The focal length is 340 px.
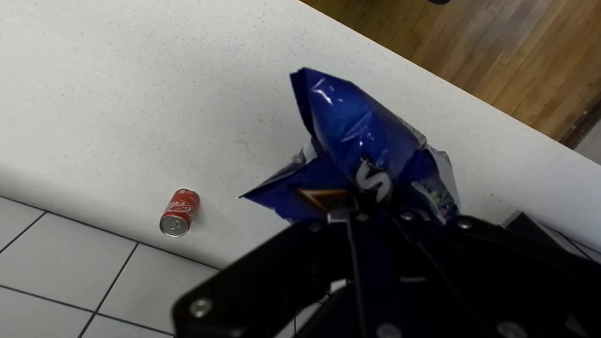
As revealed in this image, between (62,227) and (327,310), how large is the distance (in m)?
0.847

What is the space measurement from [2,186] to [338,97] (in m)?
0.876

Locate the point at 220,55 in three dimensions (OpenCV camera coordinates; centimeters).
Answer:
(-15.4, -20.4, 63.5)

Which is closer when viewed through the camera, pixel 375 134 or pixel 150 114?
pixel 375 134

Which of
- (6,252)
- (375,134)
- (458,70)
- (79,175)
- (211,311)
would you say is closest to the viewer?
(211,311)

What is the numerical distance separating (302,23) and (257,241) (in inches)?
19.40

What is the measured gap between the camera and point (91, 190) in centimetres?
74.1

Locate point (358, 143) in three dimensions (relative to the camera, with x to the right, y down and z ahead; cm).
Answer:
(2.3, -0.9, 14.6)

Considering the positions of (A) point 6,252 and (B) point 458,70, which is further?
(B) point 458,70

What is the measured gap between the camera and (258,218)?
0.791m

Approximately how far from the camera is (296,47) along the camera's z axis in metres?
0.635

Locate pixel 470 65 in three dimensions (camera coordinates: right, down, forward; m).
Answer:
(0.744, -0.447, 1.528)

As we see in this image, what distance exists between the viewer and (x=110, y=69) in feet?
2.090

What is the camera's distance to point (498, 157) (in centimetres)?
75.4

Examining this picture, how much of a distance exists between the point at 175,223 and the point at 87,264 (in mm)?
213

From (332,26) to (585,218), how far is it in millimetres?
771

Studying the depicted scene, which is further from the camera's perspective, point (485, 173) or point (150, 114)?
point (485, 173)

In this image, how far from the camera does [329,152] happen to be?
0.152m

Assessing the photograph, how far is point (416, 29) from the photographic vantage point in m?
1.455

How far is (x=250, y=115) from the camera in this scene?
0.685 metres

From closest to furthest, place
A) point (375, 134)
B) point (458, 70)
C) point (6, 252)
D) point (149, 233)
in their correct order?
point (375, 134), point (6, 252), point (149, 233), point (458, 70)

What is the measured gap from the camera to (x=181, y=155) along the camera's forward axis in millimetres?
715

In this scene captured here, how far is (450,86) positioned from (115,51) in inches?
25.09
